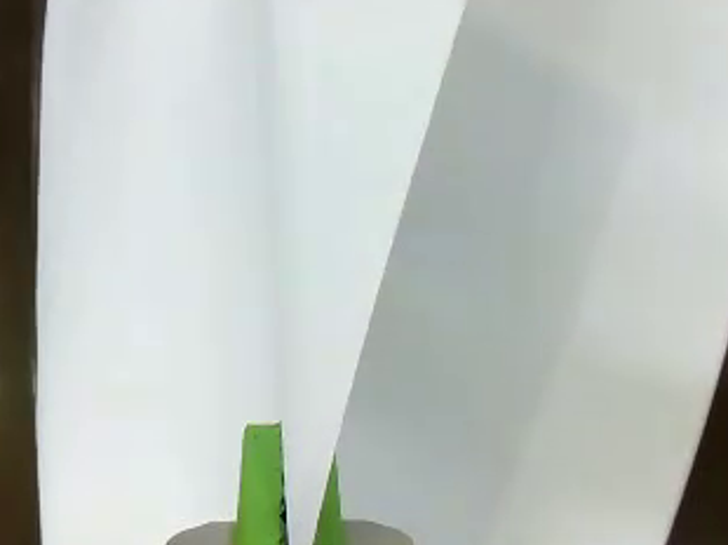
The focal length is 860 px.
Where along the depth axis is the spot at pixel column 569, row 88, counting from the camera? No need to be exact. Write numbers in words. Eighteen centimetres
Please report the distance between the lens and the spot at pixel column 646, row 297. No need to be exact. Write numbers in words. Eighteen centimetres
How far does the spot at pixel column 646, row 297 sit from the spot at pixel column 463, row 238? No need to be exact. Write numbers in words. Five centimetres
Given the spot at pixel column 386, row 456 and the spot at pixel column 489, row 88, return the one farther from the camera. The spot at pixel column 386, row 456
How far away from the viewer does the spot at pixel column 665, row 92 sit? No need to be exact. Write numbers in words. Seventeen centimetres
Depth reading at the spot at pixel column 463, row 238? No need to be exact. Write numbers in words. Twenty-one centimetres
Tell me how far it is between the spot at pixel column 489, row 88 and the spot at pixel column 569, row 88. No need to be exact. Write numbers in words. Two centimetres
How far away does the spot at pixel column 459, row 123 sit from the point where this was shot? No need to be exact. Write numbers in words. Twenty centimetres
